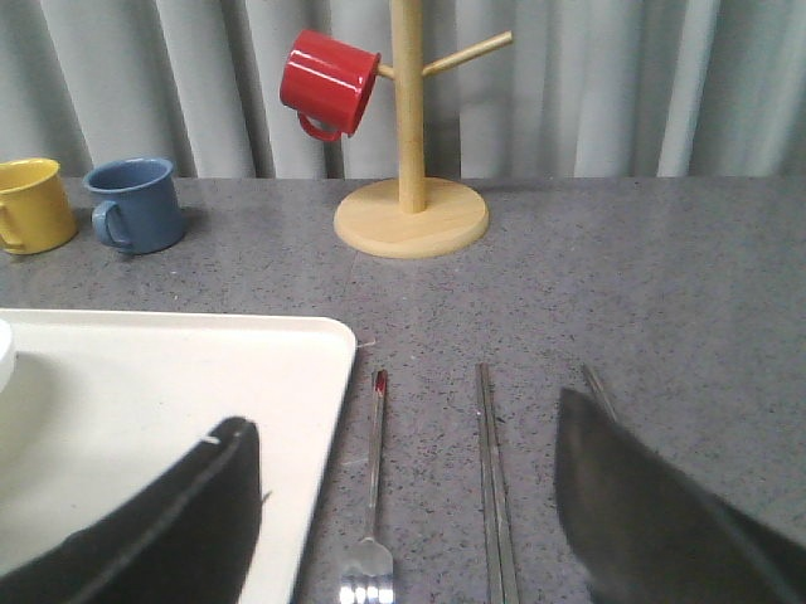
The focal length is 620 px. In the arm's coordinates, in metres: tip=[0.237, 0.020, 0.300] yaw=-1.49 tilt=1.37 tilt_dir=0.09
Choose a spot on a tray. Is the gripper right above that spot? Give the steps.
Tray: pixel (113, 393)
Spot straight below the gripper: below the picture
Offset right in the picture: about -0.210 m
Offset up in the picture: about 0.230 m
Picture right, in the arm's axes = (cos(yaw), sin(yaw)) = (cos(-1.49), sin(-1.49)) = (0.081, -0.997)
Picture up, in the arm's axes = (-sin(yaw), cos(yaw)) = (0.997, 0.081)
Move = offset right * picture right + offset up * picture up = -0.210 * (0.081, -0.997) + 0.230 * (0.997, 0.081) = (0.212, 0.228) m
Target = tip + move = (0.237, 0.020) + (0.212, 0.228) = (0.449, 0.248) m
Distance to move = sqrt(0.212^2 + 0.228^2) = 0.311 m
Lined up (within 0.02 m)? 0.311 >= 0.02, so no
